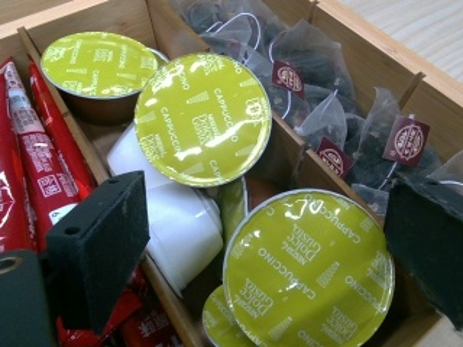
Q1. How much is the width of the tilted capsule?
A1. 2.1 in.

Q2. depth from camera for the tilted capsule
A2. 4.9 in.

